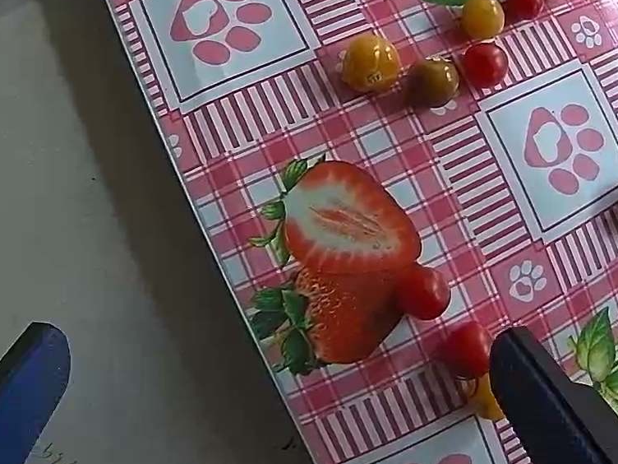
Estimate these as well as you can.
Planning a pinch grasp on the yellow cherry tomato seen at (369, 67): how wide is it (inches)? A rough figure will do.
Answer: 1 inch.
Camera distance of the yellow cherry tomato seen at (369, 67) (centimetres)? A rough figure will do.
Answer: 21 centimetres.
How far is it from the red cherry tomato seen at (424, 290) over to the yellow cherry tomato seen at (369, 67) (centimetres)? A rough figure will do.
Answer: 9 centimetres.
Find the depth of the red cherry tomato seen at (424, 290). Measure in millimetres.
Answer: 191 millimetres.
